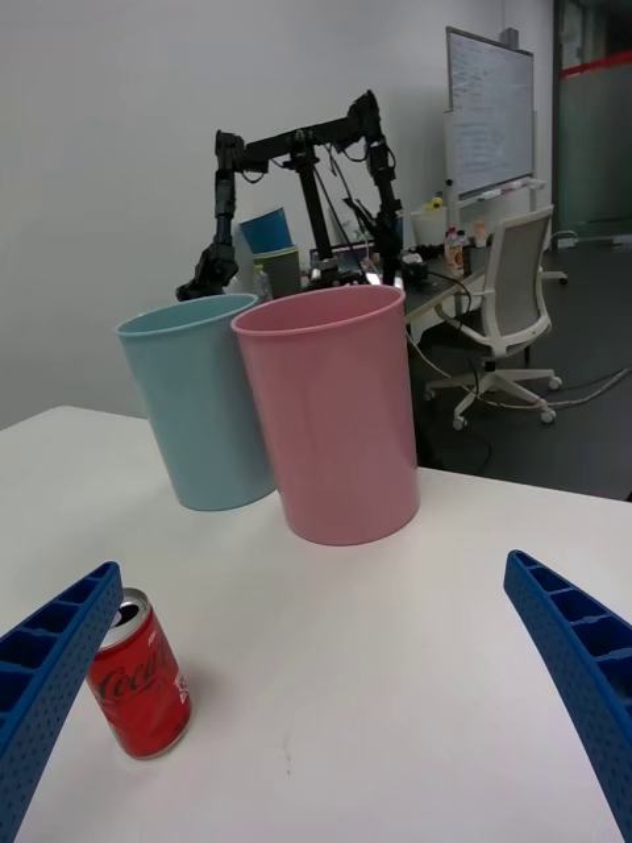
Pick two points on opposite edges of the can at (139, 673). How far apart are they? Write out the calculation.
True span ≈ 5.3 cm
Edge pixels: (94, 694), (174, 657)
Span in the image = sqrt((174 - 94)^2 + (694 - 657)^2) = 88 px
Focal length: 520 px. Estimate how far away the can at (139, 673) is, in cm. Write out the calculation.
Depth = focal length * true span / span in the image = 520 * 5.3 / 88 = 31.3 cm
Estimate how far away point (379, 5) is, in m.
2.785
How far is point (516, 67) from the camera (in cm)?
379.9
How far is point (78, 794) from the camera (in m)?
0.327
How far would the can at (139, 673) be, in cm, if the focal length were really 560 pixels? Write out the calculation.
Depth = focal length * true span / span in the image = 560 * 5.3 / 88 = 33.7 cm
